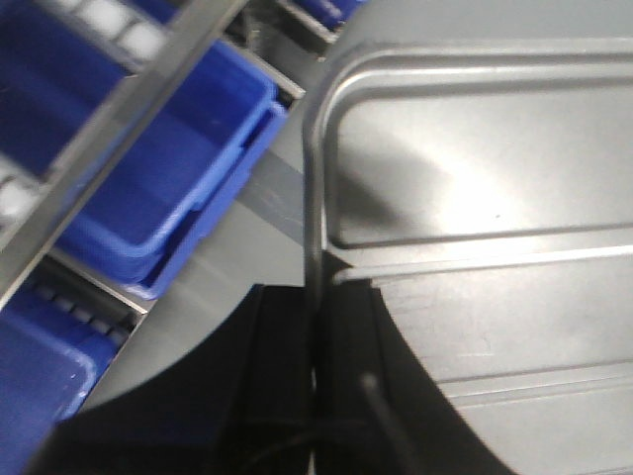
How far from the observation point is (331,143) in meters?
0.132

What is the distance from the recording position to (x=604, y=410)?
182 mm

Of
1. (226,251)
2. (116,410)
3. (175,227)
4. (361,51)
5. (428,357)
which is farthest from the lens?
(226,251)

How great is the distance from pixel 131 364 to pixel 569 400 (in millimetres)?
903

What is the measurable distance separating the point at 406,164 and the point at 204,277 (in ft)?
2.997

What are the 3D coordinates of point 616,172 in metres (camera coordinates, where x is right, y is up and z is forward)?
(0.096, 0.013, 0.151)

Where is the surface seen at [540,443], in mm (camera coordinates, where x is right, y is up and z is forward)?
(88, -86, 184)

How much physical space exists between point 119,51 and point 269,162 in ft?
2.204

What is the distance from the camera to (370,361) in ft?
0.266

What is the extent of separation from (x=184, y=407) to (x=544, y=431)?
0.543 feet

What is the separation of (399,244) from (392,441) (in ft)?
0.286

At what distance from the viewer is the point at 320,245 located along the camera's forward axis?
125 millimetres

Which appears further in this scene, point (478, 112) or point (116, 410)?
point (478, 112)

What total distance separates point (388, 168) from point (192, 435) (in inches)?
3.81

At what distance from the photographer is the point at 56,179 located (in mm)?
317

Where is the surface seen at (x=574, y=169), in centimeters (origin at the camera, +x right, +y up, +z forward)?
(8.1, 1.4, 14.9)

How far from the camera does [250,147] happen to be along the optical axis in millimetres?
718

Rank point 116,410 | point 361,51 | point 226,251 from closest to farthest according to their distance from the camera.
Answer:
point 116,410, point 361,51, point 226,251

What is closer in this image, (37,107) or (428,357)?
(428,357)

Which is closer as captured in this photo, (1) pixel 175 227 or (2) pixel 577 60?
(2) pixel 577 60

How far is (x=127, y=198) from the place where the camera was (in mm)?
865

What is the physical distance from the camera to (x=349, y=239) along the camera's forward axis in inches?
5.48

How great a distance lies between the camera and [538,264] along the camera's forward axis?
0.154m
